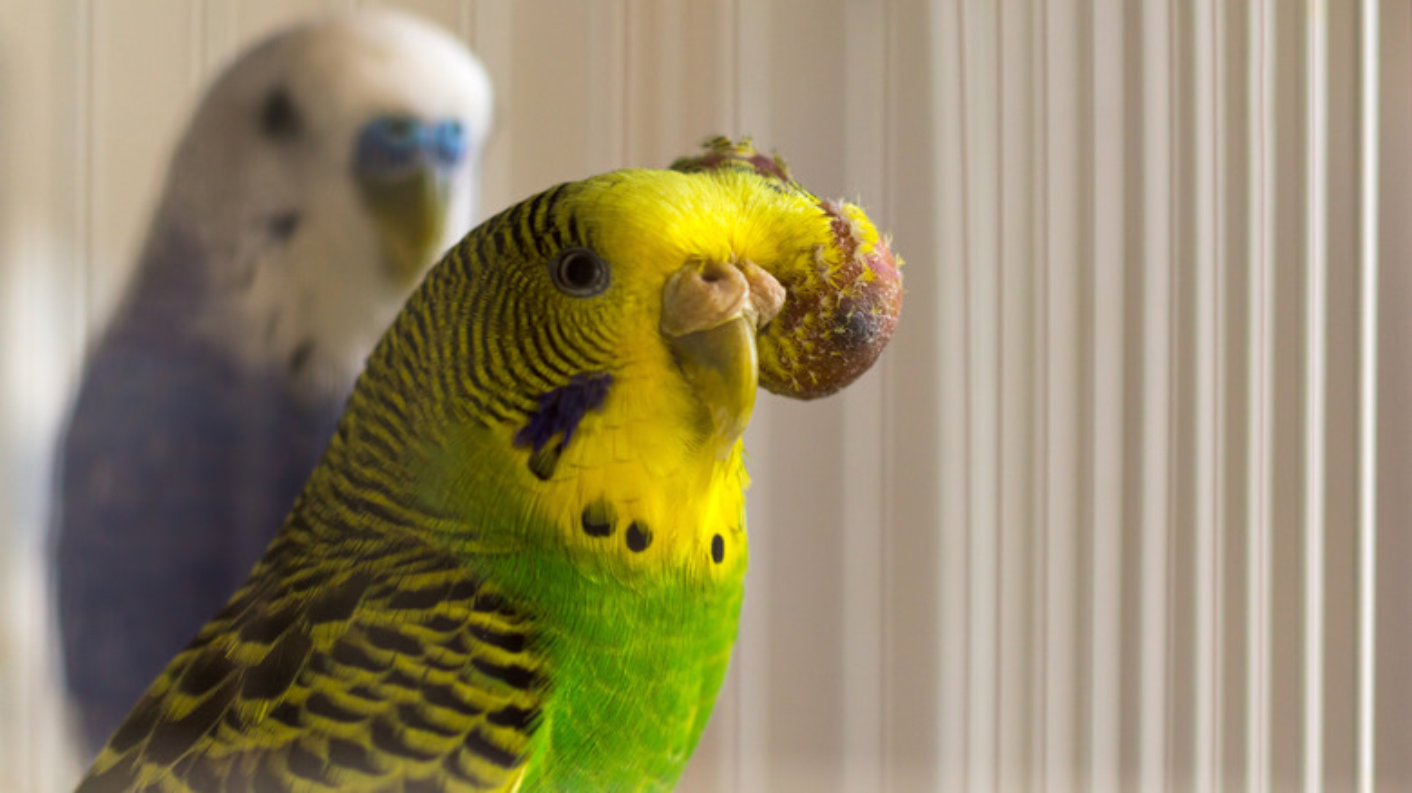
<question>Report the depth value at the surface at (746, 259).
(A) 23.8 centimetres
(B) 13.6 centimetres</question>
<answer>B</answer>
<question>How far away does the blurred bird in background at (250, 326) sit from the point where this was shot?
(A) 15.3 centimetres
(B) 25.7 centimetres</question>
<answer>A</answer>
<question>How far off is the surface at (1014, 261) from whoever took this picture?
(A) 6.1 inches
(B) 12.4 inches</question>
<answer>A</answer>
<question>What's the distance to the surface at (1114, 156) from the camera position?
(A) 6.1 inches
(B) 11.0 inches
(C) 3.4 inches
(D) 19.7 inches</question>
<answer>A</answer>
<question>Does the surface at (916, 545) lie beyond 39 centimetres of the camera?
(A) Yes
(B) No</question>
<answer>B</answer>
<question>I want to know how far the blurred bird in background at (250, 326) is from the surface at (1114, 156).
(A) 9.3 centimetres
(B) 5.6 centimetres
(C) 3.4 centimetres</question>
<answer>A</answer>
